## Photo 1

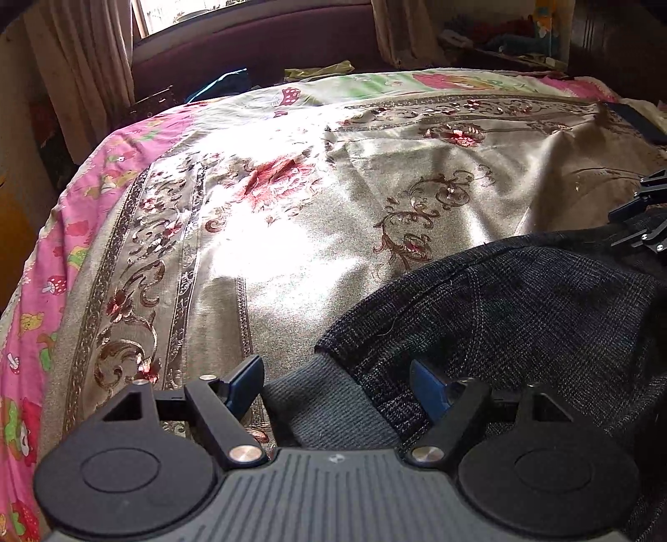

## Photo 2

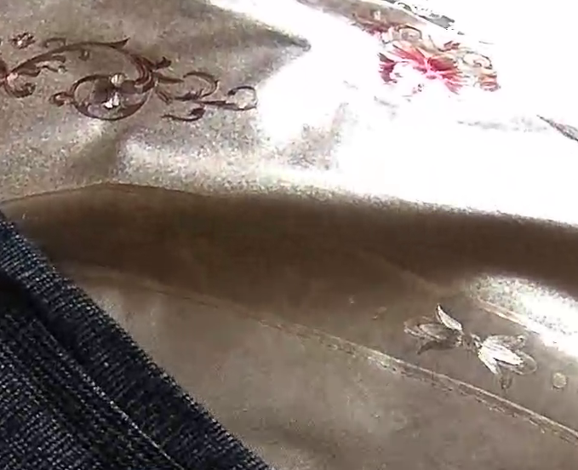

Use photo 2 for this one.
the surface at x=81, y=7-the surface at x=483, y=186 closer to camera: The surface at x=483, y=186.
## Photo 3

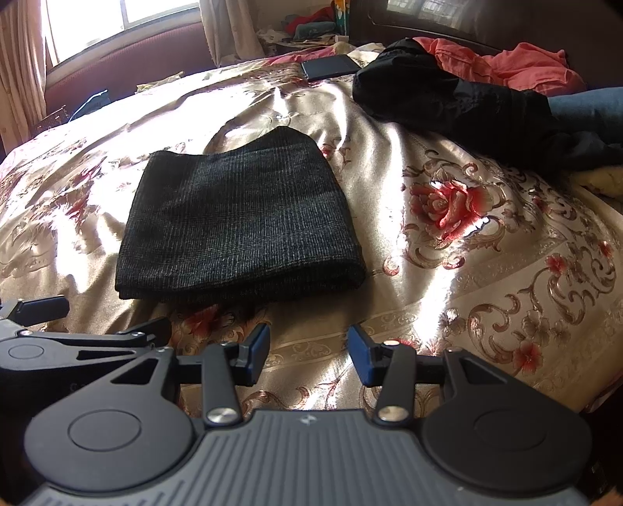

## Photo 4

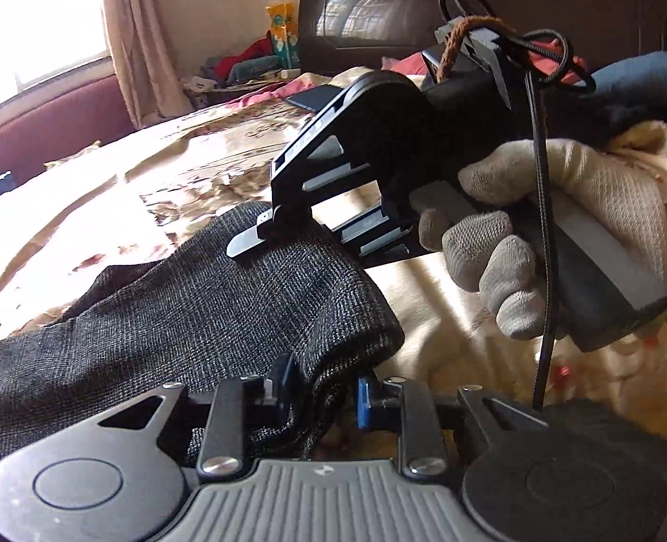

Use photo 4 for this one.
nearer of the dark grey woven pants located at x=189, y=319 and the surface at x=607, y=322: The surface at x=607, y=322.
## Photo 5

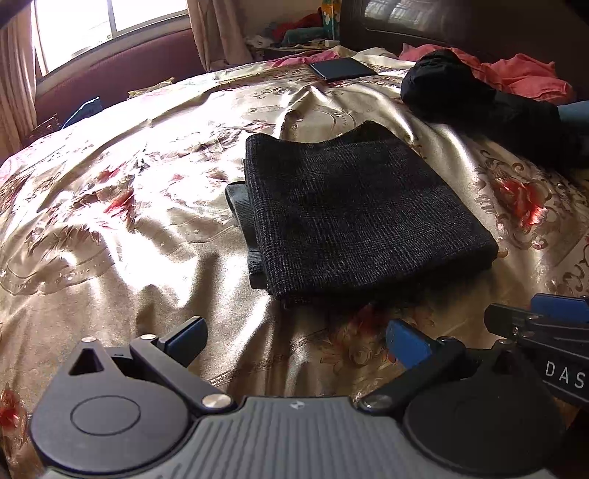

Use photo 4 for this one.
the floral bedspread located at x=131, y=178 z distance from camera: 58.9 centimeters.
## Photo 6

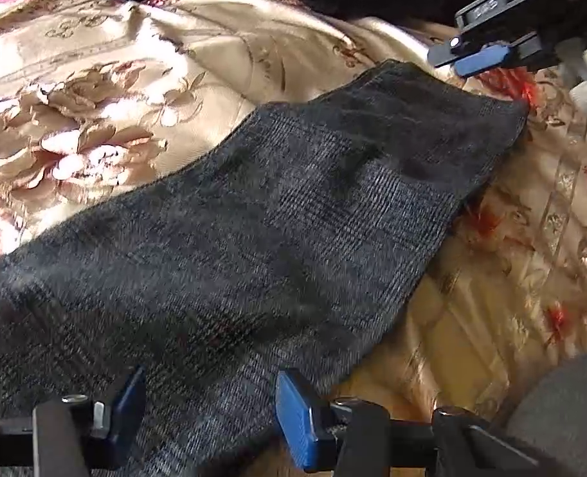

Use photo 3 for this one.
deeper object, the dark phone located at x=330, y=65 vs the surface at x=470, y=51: The dark phone located at x=330, y=65.
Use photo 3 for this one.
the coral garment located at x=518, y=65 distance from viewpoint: 42.5 centimeters.
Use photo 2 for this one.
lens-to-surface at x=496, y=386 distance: 18.4 centimeters.
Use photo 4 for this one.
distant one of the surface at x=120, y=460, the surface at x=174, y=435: The surface at x=174, y=435.
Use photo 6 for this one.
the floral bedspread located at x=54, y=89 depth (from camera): 41.1 centimeters.
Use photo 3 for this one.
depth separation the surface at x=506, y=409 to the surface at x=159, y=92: 79.2 centimeters.
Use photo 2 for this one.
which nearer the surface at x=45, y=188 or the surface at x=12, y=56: The surface at x=45, y=188.
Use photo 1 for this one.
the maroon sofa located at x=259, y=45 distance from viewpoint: 128.4 centimeters.
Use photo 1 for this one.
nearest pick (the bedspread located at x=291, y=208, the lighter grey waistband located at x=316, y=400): The lighter grey waistband.
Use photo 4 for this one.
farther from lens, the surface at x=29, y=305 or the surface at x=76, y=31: The surface at x=76, y=31.
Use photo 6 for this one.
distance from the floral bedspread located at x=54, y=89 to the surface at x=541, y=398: 46.5 centimeters.
